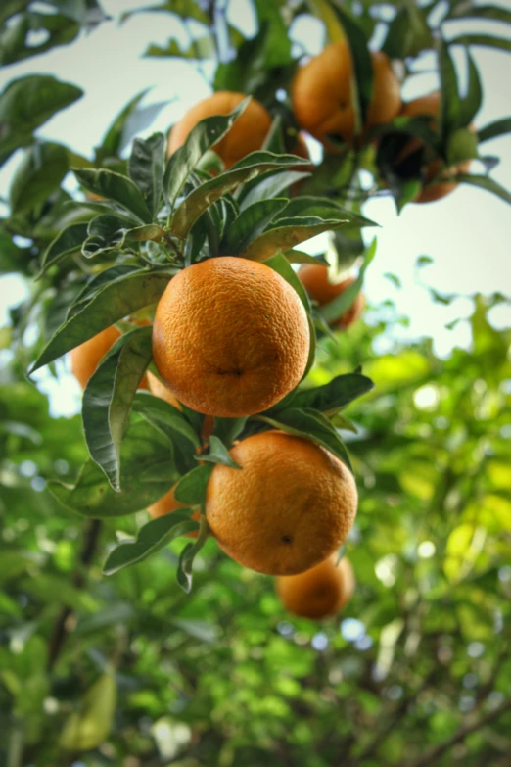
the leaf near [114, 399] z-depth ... 46.5 cm.
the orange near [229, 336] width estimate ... 7.3 cm.
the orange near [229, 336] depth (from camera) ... 45.2 cm.
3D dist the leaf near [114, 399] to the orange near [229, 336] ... 6.3 cm.
